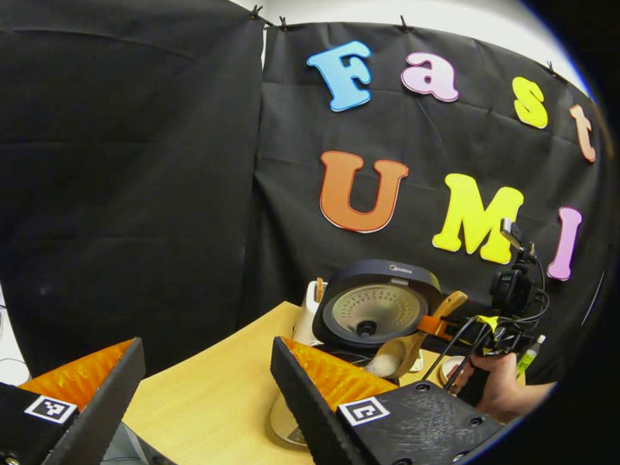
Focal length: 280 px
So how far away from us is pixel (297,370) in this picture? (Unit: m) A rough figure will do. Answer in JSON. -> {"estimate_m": 0.11}
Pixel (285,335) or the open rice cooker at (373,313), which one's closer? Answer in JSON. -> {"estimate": "open rice cooker at (373,313)"}
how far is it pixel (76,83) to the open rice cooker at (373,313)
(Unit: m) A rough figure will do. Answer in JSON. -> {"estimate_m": 0.87}
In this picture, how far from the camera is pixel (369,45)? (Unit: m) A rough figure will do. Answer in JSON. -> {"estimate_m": 0.83}
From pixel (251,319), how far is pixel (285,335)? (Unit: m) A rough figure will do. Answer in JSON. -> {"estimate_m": 0.43}
